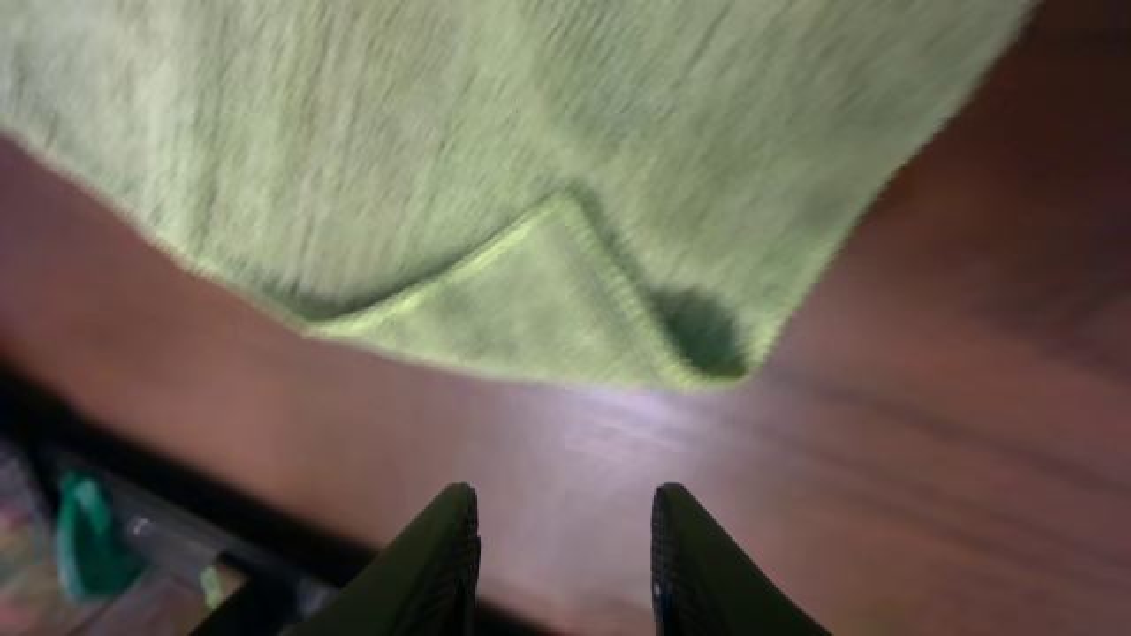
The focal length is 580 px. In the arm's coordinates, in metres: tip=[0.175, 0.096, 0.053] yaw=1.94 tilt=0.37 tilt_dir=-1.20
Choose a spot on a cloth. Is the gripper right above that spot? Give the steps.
Cloth: pixel (532, 188)
Going straight down, the gripper lands at: (645, 365)
Error right in the picture ≈ -0.035 m
Error up in the picture ≈ 0.039 m
Picture right, in the arm's axes = (cos(yaw), sin(yaw)) = (cos(1.94), sin(1.94)) = (-0.361, 0.933)
Picture up, in the arm's axes = (-sin(yaw), cos(yaw)) = (-0.933, -0.361)
Move = error right × picture right + error up × picture up = -0.035 × (-0.361, 0.933) + 0.039 × (-0.933, -0.361) = (-0.024, -0.047) m
Goal = tip + move = (0.175, 0.096) + (-0.024, -0.047) = (0.151, 0.049) m
Length of the move = √((-0.024)² + (-0.047)²) = 0.053 m
Lined up (within 0.02 m)? 0.053 ≥ 0.02, so no
